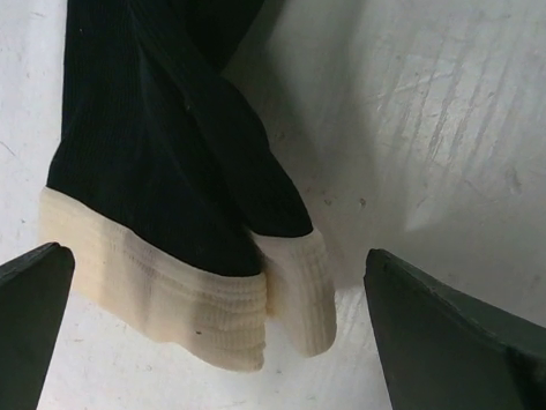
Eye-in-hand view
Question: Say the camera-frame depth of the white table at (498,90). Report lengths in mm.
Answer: The depth of the white table at (498,90) is 135 mm.

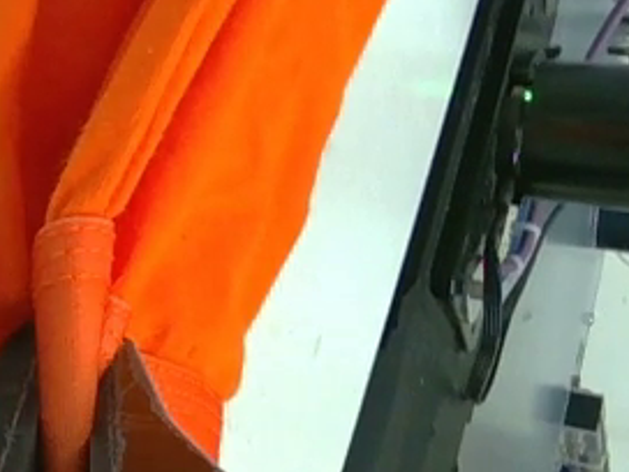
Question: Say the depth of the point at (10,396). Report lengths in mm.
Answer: The depth of the point at (10,396) is 106 mm.

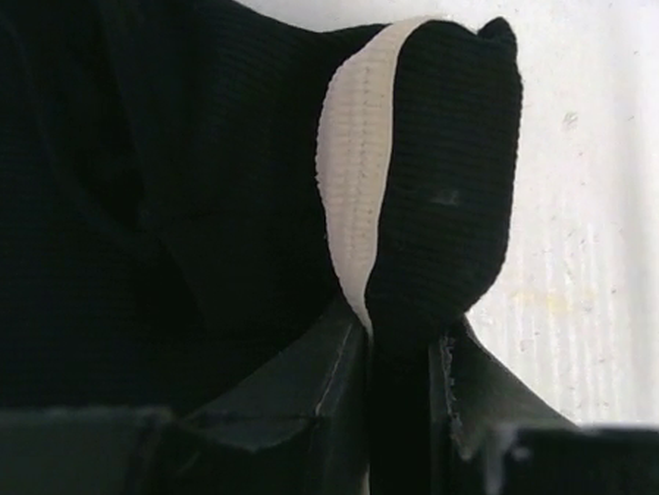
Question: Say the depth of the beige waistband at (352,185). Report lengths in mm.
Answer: The depth of the beige waistband at (352,185) is 106 mm.

